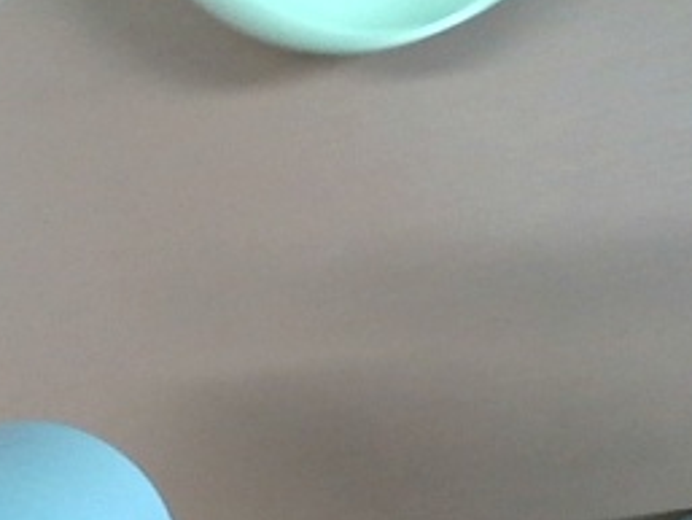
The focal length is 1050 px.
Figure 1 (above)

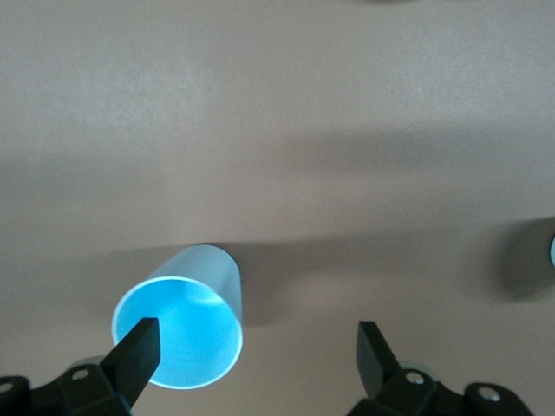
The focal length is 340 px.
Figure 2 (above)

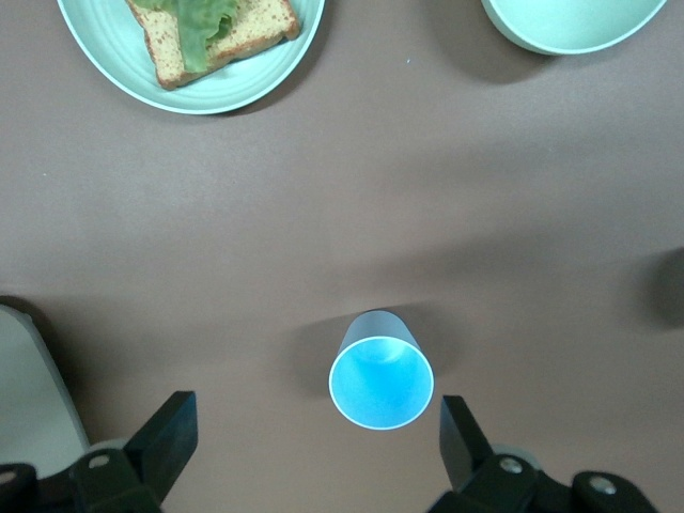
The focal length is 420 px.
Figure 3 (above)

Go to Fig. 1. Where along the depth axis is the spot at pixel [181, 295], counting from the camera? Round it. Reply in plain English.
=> 0.36 m, roughly.
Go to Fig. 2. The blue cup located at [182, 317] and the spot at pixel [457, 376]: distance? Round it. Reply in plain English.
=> I get 0.26 m.
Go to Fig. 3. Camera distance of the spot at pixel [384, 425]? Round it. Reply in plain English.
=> About 0.31 m.
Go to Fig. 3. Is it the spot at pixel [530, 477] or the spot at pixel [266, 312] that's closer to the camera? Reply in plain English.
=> The spot at pixel [530, 477] is in front.
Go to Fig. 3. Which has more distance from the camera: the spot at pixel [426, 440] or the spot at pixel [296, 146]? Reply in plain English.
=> I'd go with the spot at pixel [426, 440].
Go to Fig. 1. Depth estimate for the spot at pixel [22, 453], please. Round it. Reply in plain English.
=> That's 0.17 m.
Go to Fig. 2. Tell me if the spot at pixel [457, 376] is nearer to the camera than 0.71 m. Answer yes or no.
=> Yes.
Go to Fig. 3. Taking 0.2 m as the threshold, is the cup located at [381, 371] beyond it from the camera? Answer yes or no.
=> Yes.
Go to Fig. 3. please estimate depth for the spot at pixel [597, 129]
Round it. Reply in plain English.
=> About 0.34 m.
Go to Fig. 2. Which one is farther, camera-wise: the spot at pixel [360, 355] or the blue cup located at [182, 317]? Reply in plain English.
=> The blue cup located at [182, 317] is the farther one.
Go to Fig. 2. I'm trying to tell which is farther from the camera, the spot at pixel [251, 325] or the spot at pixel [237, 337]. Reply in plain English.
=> The spot at pixel [251, 325].
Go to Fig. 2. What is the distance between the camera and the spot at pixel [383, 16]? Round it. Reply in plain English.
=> Maybe 0.23 m.
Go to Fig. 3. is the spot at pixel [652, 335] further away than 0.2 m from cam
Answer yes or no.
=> Yes.
